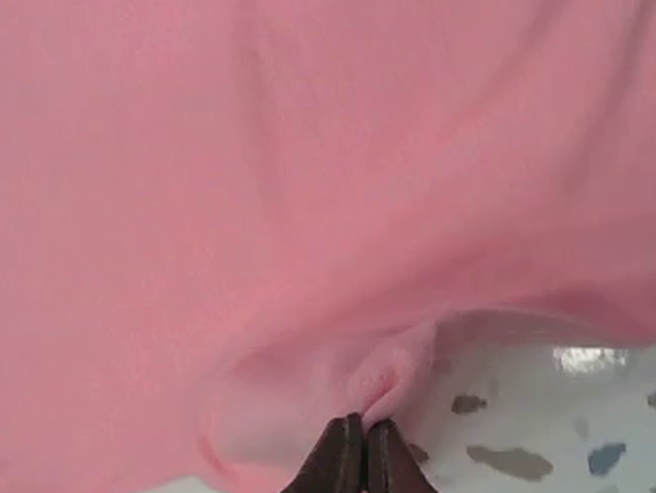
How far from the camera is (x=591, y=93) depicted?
9.34 inches

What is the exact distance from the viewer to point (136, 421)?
326 millimetres

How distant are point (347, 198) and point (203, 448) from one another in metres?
0.12

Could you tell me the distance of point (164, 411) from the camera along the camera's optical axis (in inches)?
12.63

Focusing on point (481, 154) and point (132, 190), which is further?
point (132, 190)

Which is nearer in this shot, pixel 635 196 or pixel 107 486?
pixel 635 196

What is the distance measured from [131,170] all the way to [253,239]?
0.194 ft

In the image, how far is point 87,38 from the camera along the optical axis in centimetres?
31.1

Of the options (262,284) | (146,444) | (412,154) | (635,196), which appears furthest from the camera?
(146,444)

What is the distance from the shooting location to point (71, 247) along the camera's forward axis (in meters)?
0.33

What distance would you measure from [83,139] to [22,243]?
0.06 meters

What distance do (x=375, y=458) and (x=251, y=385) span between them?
18.5 centimetres

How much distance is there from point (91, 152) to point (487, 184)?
0.16 m

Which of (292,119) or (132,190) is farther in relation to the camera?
(132,190)

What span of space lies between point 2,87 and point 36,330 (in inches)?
3.98

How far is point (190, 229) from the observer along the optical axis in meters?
0.31

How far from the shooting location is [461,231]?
0.26m

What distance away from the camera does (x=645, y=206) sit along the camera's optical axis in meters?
0.24

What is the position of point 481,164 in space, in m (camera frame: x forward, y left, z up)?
(0.251, -0.049, 0.026)

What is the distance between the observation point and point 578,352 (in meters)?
0.26

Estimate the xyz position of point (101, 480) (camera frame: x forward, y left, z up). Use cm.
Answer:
(34.0, 10.1, -10.4)

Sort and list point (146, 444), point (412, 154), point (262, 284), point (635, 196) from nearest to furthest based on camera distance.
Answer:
point (635, 196) → point (412, 154) → point (262, 284) → point (146, 444)

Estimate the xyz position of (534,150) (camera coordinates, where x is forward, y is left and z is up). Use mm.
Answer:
(244, -65, 29)
